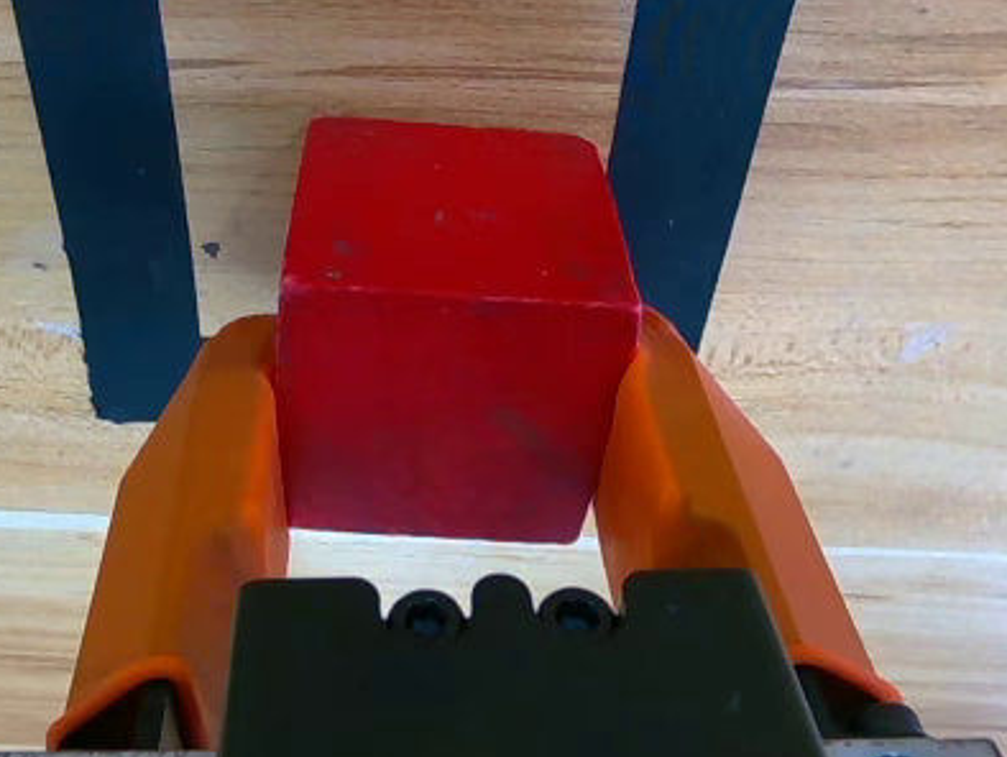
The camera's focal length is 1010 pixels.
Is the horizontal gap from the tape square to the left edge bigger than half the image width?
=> no
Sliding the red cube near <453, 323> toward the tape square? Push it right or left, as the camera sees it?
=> left
